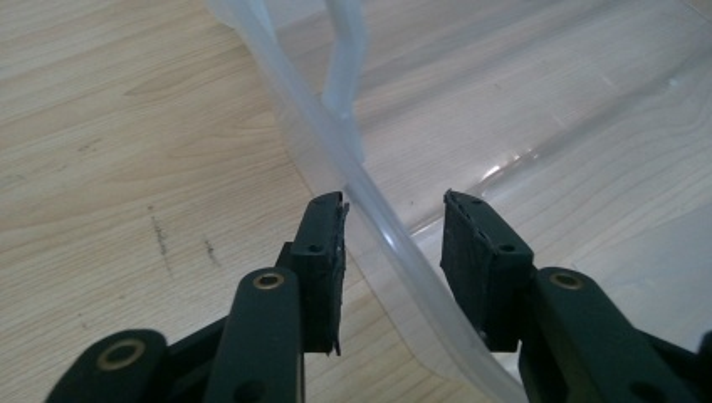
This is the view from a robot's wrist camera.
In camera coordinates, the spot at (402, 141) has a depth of 211 millimeters.
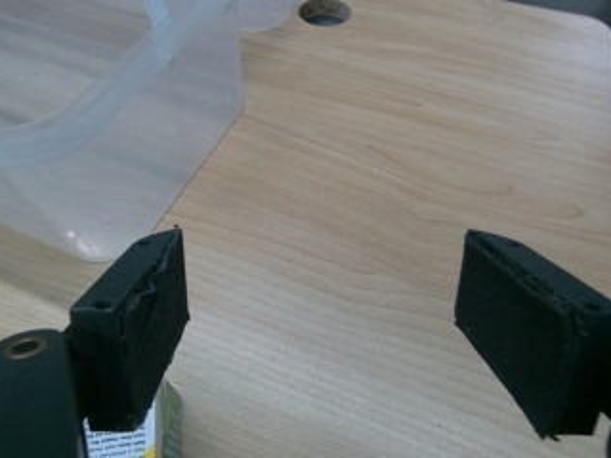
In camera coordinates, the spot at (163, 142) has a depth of 235 millimeters.
